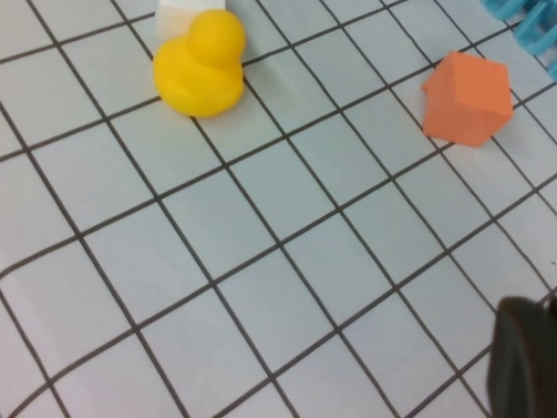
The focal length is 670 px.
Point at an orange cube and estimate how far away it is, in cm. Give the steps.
Location: (467, 98)
Endpoints: (457, 143), (478, 57)
Span in pixels = sqrt((478 - 457)^2 + (143 - 57)^2) = 89 px
Actual span: about 4.9 cm
Depth = focal length * actual span / span in pixels = 670 * 4.9 / 89 = 36.9 cm
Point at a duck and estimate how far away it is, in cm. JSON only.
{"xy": [200, 62], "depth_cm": 33.0}
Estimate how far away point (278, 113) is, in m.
0.361
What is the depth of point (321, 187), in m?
0.346
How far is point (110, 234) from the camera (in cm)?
30.2
